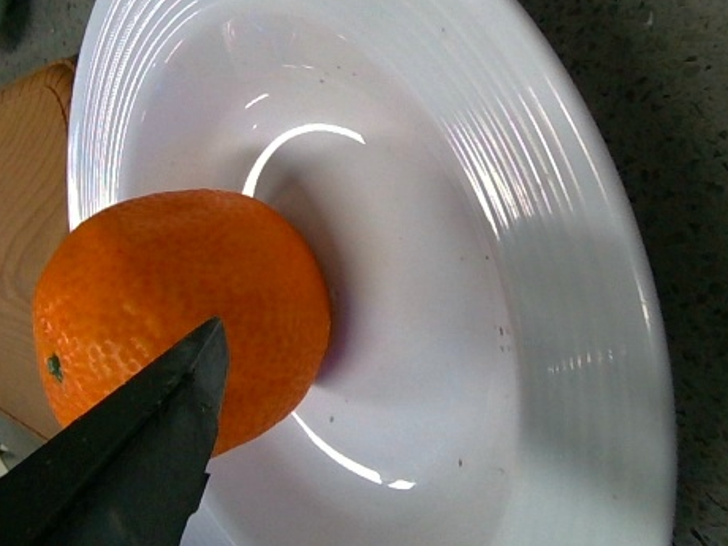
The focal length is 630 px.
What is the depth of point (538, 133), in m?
0.101
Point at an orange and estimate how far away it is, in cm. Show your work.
Position in the image: (185, 298)
Endpoints: (34, 288), (329, 343)
Apparent span = sqrt((329 - 34)^2 + (343 - 288)^2) = 300 px
Physical span: about 7.4 cm
Depth = focal length * physical span / apparent span = 630 * 7.4 / 300 = 15.5 cm
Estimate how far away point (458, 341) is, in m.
0.153
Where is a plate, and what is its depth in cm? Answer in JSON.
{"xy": [532, 217], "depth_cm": 10.5}
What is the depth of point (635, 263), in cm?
9.3
